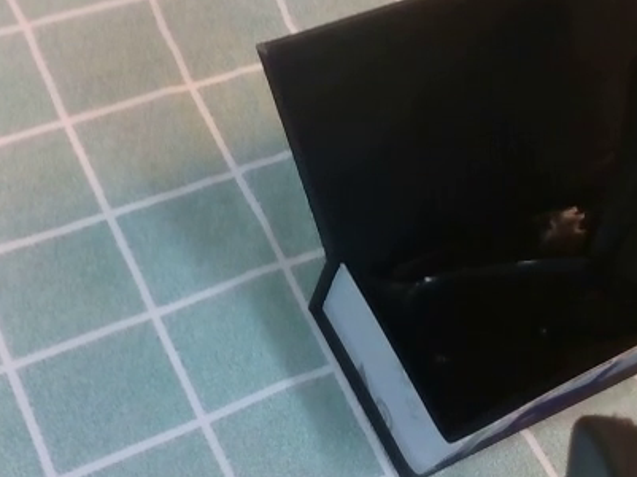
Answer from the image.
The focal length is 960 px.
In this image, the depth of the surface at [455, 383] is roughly 284 mm.
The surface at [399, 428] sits 286 mm from the camera.
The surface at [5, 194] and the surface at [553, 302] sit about 183 mm from each other.
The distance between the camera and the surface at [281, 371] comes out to 307 mm.
